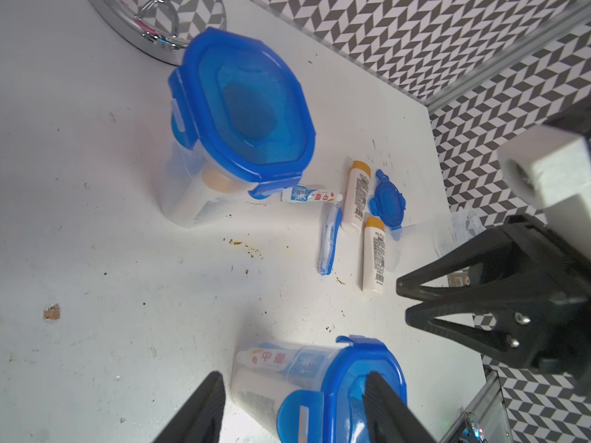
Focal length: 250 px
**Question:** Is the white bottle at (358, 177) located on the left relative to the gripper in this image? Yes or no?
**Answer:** No.

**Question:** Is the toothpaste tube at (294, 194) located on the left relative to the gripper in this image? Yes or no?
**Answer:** No.

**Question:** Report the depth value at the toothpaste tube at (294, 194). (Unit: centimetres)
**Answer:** 33.9

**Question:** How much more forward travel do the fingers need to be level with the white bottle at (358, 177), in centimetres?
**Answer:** 34.4

